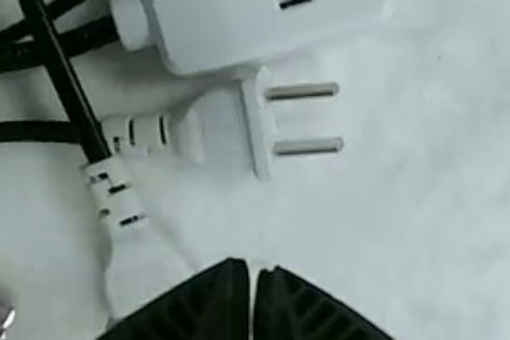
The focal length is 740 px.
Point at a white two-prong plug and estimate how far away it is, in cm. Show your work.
Location: (226, 130)
Edges: (214, 86), (241, 171)
Apparent size = sqrt((241 - 214)^2 + (171 - 86)^2) = 89 px
True size: about 2.0 cm
Depth = focal length * true size / apparent size = 740 * 2.0 / 89 = 16.6 cm
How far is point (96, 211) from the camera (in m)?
0.167
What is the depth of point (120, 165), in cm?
16.0
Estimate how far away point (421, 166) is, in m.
0.179
